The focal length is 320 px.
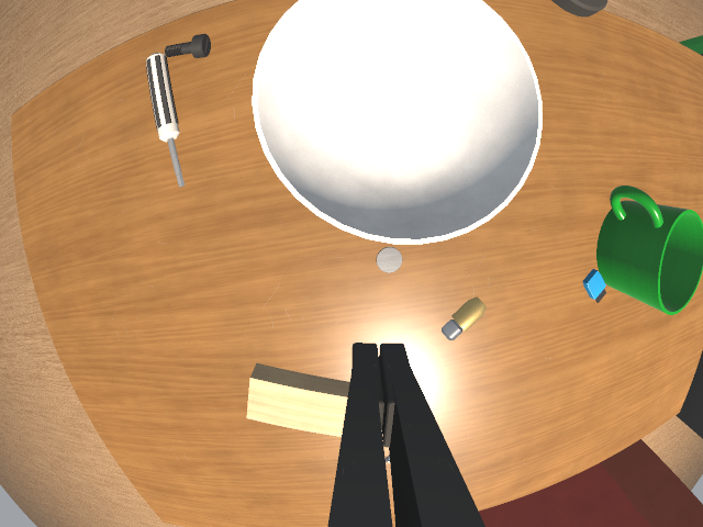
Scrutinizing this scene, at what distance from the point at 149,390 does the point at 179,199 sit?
193mm

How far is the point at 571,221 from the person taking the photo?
232 millimetres

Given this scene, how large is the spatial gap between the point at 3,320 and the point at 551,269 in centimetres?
205.7

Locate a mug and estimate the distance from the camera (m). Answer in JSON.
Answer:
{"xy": [644, 247], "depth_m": 0.179}

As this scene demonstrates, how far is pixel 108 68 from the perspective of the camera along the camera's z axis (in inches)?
7.36

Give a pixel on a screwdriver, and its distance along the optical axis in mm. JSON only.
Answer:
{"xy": [164, 105], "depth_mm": 186}

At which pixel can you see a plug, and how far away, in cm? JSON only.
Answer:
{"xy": [464, 318], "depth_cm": 23.2}

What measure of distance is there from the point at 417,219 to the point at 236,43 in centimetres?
18.8

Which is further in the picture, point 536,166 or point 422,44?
point 536,166

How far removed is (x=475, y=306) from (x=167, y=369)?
0.898 feet

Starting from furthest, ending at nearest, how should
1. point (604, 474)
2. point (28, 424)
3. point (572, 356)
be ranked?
point (28, 424) > point (604, 474) > point (572, 356)

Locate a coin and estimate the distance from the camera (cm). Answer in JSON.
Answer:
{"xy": [389, 259], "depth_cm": 23.3}

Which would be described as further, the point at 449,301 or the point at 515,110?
the point at 449,301

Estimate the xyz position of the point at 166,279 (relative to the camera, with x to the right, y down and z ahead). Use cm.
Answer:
(-15.2, 1.3, 23.4)

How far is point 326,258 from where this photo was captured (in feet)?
0.767

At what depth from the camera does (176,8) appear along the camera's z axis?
682mm

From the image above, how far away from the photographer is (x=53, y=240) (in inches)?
8.68

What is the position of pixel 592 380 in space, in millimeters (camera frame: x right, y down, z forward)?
(274, 133, 276)

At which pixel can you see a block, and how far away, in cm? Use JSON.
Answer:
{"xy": [297, 400], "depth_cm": 23.7}

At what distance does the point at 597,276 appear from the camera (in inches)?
9.33

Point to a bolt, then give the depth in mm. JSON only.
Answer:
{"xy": [194, 47], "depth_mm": 175}

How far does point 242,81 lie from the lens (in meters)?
0.200

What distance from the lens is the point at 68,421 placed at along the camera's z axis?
104.9 cm
